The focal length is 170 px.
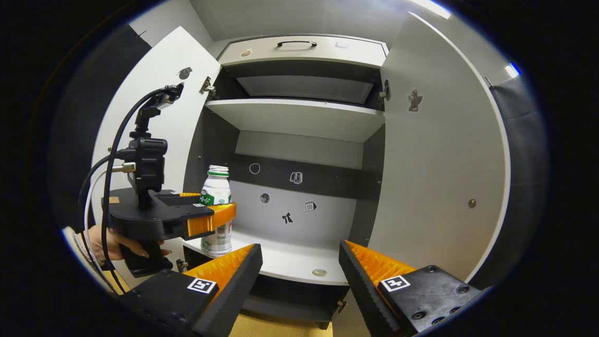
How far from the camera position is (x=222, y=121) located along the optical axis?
511mm

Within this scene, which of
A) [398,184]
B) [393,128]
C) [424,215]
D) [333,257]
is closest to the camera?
[424,215]

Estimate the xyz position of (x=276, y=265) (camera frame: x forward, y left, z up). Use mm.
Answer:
(357, 56, -278)

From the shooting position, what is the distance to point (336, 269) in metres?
0.368

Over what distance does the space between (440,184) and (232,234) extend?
59.3cm

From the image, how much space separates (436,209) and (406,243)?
76mm

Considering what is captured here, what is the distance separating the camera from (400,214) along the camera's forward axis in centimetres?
21.9

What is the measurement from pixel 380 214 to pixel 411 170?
0.436ft

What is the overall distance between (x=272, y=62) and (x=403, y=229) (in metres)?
0.539

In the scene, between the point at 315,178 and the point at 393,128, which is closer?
the point at 393,128

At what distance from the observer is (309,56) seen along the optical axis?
0.363m

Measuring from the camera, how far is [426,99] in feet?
0.532

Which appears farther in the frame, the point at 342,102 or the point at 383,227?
the point at 342,102

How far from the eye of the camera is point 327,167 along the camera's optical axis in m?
0.573

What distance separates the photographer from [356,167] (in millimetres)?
562

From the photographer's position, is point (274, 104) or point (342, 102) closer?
point (274, 104)

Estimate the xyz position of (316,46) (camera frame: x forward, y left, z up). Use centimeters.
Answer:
(36.6, -5.1, 40.7)

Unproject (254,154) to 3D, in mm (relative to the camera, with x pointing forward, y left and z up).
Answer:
(610, 166, 58)

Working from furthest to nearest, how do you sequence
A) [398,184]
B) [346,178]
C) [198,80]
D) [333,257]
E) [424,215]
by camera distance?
[346,178] > [333,257] > [198,80] > [398,184] > [424,215]

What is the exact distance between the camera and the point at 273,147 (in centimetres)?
60.4

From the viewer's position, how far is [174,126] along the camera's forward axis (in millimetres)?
296

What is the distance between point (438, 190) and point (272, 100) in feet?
1.286

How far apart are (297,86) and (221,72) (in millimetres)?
271
